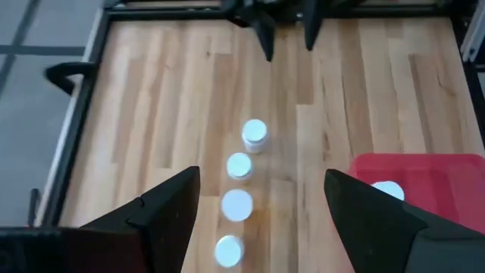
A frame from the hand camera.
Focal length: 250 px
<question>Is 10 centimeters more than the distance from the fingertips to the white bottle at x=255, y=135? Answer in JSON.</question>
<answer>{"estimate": false}</answer>
